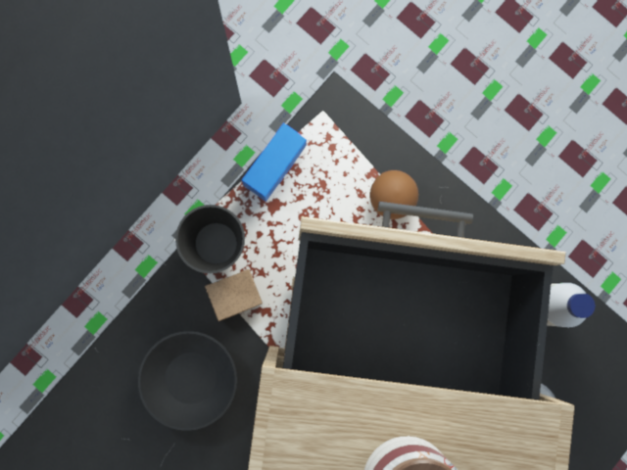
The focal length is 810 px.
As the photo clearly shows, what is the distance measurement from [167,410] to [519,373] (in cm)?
47.7

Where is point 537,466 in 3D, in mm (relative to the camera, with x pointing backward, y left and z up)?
(-759, -212, -220)

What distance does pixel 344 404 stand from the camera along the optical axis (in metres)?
0.76

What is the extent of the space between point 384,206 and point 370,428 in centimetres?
23.7

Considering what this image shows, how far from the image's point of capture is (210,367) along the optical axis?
1098 millimetres

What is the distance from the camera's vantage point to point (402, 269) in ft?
3.07

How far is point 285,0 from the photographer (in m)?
2.06

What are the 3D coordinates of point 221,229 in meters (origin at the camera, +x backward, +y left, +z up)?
(-1.112, 0.126, 0.007)

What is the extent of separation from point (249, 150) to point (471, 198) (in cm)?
98.2

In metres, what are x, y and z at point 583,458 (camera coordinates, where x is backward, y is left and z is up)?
(-1.108, -0.374, -0.310)

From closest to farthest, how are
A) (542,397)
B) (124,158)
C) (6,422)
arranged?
(542,397), (124,158), (6,422)

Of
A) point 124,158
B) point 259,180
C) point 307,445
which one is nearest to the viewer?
point 307,445

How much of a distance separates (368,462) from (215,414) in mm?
376

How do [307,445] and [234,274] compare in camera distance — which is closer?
[307,445]

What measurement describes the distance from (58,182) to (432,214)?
0.72 meters

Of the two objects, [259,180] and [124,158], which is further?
[124,158]

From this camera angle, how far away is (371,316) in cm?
93.0

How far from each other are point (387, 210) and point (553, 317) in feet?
0.96

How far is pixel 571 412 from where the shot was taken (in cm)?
76.3

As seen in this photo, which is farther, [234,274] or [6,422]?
[6,422]

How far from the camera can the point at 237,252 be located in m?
1.06

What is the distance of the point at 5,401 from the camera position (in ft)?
6.41

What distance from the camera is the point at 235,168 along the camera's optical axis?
6.618ft
